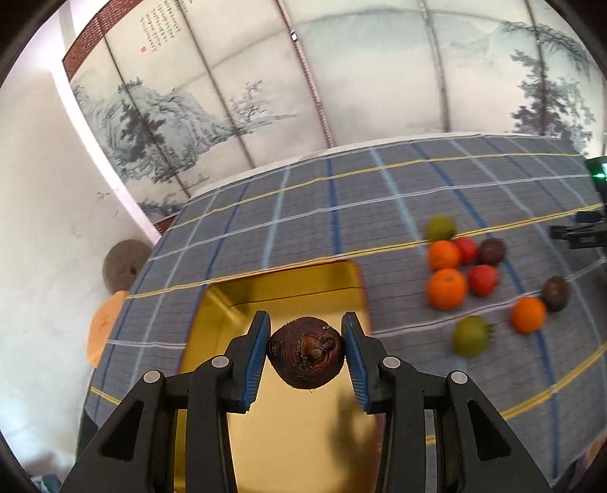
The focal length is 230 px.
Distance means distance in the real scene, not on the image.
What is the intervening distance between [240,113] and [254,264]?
92.2cm

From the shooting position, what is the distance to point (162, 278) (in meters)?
0.390

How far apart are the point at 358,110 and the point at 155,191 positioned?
132.5cm

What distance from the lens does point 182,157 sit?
3.656 ft

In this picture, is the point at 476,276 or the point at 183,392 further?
the point at 476,276

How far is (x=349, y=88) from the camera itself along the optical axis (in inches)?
26.28

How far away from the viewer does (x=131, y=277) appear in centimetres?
126.3

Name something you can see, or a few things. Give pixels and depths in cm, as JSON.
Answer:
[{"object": "folding screen", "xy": [265, 76], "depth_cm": 71.1}, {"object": "dark brown fruit", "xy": [306, 353], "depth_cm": 9.3}, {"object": "gold tray", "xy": [281, 282], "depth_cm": 24.6}]

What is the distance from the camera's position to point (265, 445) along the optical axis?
15.9 cm

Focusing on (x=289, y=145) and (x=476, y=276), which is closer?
(x=476, y=276)

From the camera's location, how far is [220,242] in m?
0.401

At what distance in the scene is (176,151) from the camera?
1081mm

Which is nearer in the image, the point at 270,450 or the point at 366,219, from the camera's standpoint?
the point at 270,450

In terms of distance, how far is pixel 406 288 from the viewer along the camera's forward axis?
0.754ft

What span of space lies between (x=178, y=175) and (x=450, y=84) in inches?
57.76

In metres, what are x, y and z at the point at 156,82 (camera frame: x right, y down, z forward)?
(-0.763, -0.896, 0.763)

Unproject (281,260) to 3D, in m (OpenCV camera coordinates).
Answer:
(-0.031, 0.005, 0.319)

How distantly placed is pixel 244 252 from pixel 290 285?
0.139 metres
